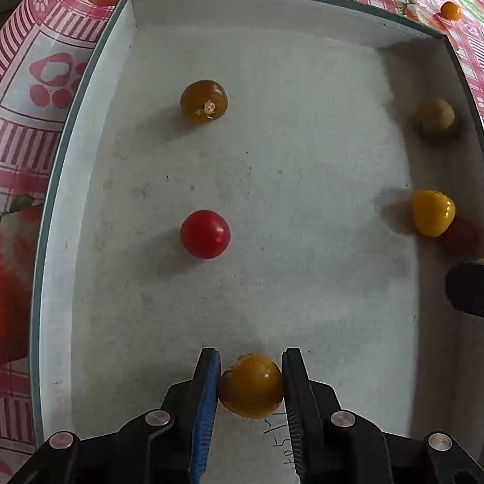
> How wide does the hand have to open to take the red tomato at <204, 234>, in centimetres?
2.0 centimetres
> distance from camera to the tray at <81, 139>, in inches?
5.0 inches
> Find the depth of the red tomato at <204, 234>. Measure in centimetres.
12.6 centimetres
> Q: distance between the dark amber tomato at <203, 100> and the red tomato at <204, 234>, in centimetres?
6.5 centimetres
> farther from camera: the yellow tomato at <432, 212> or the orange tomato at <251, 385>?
the yellow tomato
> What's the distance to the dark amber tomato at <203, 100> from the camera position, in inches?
5.2 inches
